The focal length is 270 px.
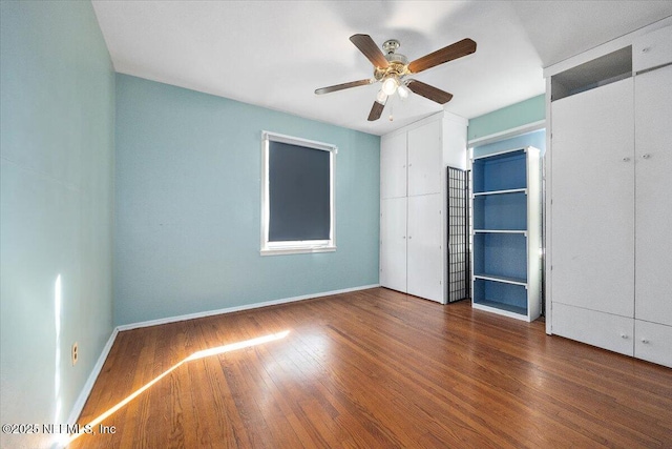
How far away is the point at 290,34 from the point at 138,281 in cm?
288

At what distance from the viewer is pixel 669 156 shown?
2018 millimetres

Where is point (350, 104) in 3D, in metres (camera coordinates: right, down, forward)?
(0.19, -1.59, 3.54)

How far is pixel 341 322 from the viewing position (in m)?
3.04

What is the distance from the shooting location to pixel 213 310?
129 inches

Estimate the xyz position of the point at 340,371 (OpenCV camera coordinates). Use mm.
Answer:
(36, 1117, 2018)

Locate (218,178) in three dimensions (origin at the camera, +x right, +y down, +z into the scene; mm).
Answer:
(-1463, -577, 3318)

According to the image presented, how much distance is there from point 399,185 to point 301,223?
1.76 metres

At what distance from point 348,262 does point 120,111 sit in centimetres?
347

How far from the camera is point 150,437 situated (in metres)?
1.38

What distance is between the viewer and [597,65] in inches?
97.9

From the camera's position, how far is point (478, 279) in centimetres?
373

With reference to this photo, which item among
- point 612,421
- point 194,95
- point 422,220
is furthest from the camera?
point 422,220

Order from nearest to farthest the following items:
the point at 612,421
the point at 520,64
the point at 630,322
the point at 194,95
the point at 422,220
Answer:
the point at 612,421 → the point at 630,322 → the point at 520,64 → the point at 194,95 → the point at 422,220

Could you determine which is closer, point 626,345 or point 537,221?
point 626,345

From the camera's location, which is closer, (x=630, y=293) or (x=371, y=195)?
(x=630, y=293)

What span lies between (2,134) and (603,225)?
12.4 feet

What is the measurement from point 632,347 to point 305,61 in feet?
12.4

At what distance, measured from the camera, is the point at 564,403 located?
1.64m

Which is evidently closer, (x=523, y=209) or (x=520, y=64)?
(x=520, y=64)

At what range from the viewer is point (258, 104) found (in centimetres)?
356

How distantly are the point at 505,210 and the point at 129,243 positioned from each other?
458 centimetres

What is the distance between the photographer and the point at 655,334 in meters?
2.06
